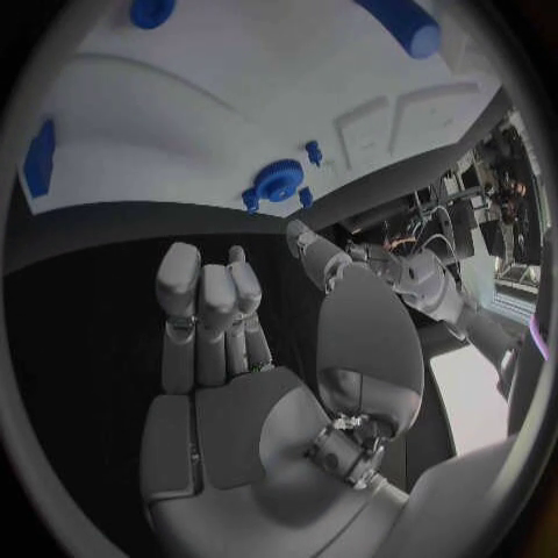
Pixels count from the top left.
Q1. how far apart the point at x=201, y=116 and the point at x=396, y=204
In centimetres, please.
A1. 158.7

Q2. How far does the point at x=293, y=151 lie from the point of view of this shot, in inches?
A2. 5.5

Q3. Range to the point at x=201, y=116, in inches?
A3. 2.9

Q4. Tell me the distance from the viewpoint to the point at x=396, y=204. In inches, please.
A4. 42.7

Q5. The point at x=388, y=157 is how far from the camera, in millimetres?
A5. 174

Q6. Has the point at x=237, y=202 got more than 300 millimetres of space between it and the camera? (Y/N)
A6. N

